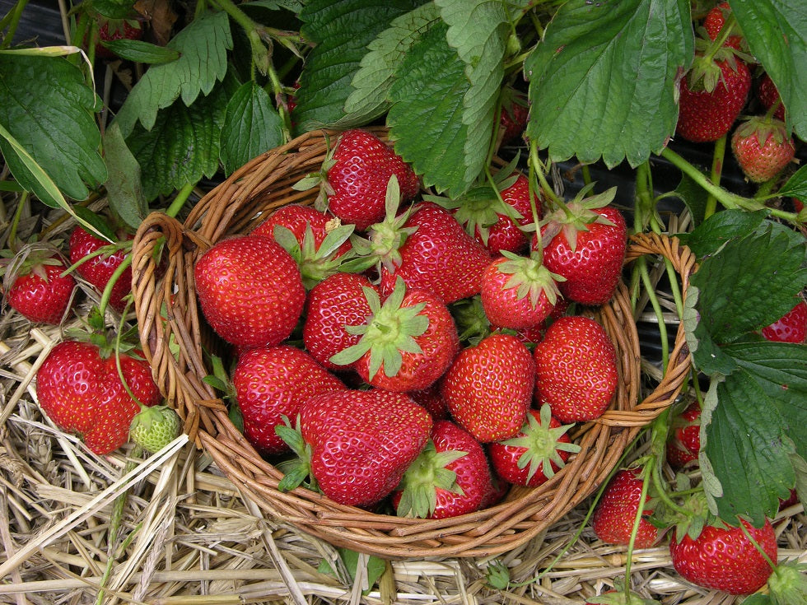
Quick one: depth of the serrated green leaf at (431, 113)?
A) 37.3 cm
B) 20.7 cm
C) 11.5 cm
A
Depth reading at the basket handle at (173, 318)?
A) 20.7 cm
B) 63.6 cm
C) 111.4 cm
D) 36.3 cm
D
What's the depth to the unripe green strawberry at (155, 428)?
A) 23.6 cm
B) 37.6 cm
B
what depth is the basket full of strawberries at (400, 346) at
A) 35.3 cm
B) 7.4 cm
C) 16.1 cm
D) 77.1 cm
A
